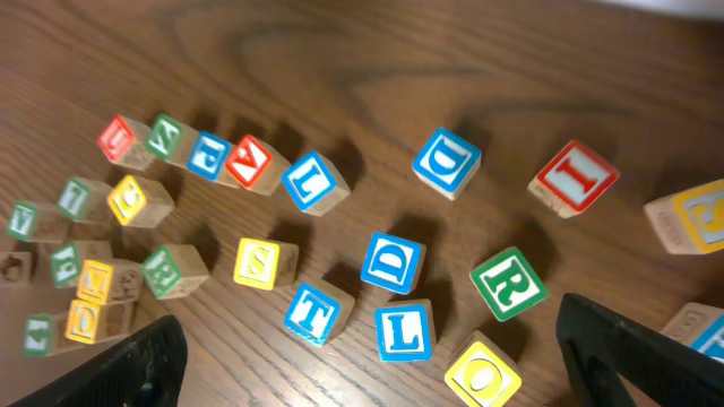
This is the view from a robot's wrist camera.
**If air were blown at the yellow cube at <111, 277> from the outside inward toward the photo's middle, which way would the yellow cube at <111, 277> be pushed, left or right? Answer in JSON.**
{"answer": "right"}

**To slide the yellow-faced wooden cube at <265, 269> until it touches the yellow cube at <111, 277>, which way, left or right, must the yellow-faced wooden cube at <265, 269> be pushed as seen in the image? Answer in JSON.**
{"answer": "left"}

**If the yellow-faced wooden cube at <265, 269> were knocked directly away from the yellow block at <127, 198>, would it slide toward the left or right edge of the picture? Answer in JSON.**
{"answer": "right"}

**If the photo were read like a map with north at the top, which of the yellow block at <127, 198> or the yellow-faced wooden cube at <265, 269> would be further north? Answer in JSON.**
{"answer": "the yellow block"}

